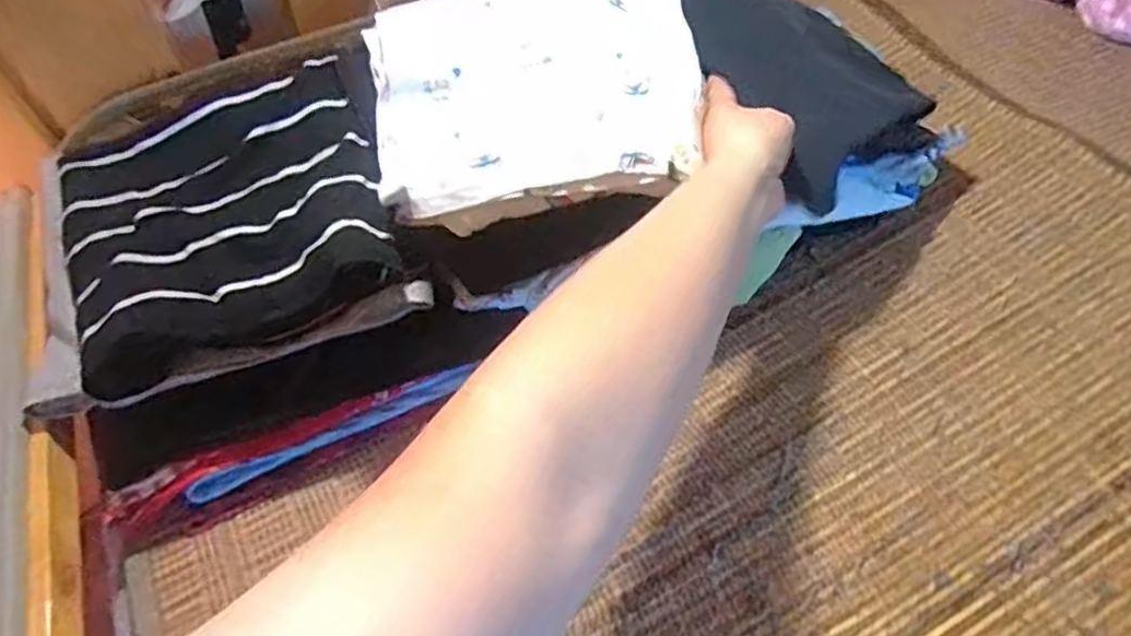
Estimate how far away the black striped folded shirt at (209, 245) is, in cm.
46.7
